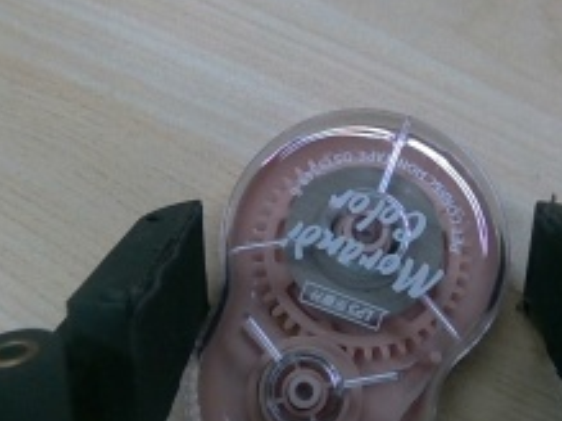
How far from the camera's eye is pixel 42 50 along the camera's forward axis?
13.5 centimetres

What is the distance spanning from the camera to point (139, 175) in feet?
0.398

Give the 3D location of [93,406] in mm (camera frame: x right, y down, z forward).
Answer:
(-21, 23, 66)

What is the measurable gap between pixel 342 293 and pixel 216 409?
2.5cm

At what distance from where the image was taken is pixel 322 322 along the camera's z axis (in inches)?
3.38

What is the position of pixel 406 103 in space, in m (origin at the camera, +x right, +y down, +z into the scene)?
(0.028, -0.024, 0.123)

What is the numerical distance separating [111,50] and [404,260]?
0.089 m

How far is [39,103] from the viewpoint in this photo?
13.0 centimetres

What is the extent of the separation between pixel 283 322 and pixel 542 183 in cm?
6.5

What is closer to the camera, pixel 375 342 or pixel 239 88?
pixel 375 342

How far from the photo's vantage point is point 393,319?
0.084 metres

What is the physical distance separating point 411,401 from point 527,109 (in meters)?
0.073

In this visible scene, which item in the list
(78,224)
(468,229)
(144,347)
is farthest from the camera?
(78,224)

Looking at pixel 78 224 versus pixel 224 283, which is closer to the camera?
pixel 224 283

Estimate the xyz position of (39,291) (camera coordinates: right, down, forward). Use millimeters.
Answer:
(-48, 16, 114)

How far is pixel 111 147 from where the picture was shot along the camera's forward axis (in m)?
0.124

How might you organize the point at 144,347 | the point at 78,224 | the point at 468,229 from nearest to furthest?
the point at 144,347 → the point at 468,229 → the point at 78,224

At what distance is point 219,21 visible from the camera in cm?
13.4

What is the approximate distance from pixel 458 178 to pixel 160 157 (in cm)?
6.4

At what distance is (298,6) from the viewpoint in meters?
0.134

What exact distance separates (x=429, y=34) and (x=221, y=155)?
5.6 centimetres

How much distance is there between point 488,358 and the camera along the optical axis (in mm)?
102

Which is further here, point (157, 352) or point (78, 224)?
point (78, 224)
